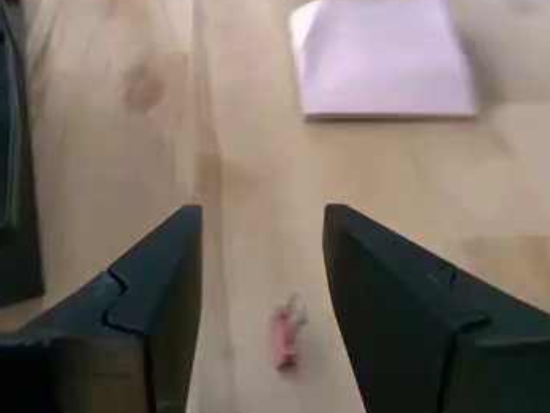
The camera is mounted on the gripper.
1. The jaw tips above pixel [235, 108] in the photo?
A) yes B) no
B)
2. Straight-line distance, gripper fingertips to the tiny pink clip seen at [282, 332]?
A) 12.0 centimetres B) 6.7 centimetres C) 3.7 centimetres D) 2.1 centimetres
B)
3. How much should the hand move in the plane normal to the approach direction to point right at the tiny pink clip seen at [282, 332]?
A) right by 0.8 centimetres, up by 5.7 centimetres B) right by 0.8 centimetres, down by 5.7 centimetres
B)
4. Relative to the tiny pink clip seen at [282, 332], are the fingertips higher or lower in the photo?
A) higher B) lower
A)
